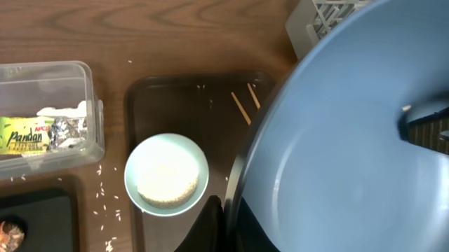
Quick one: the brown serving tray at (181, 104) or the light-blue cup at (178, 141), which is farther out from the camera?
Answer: The brown serving tray
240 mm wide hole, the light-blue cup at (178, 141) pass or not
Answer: Yes
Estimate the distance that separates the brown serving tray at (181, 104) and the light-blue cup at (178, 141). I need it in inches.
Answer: 3.7 in
